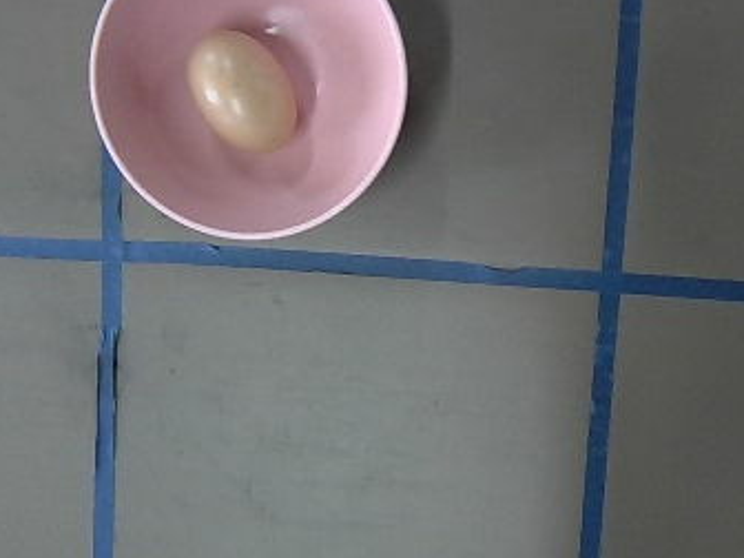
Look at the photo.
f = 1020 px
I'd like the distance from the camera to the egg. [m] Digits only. 0.467
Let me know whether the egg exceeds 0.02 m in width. yep
